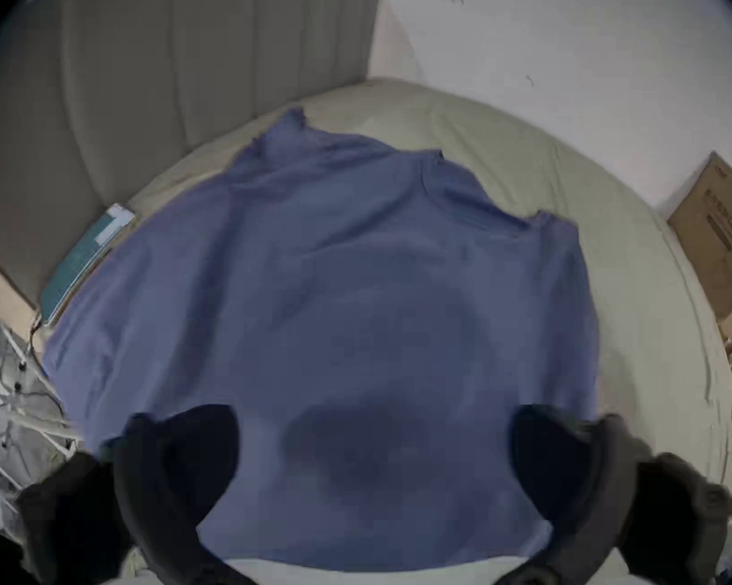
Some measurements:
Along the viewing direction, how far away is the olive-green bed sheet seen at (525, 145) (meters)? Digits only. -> 0.473
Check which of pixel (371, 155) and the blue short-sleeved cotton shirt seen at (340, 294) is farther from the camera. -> pixel (371, 155)
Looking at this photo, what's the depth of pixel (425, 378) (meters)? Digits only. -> 0.144
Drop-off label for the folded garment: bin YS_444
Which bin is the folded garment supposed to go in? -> Bin YS_444
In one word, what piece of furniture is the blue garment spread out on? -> Bed
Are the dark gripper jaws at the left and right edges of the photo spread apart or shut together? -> Open, spread apart
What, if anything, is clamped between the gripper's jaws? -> Nothing appears to be clamped between the jaws.
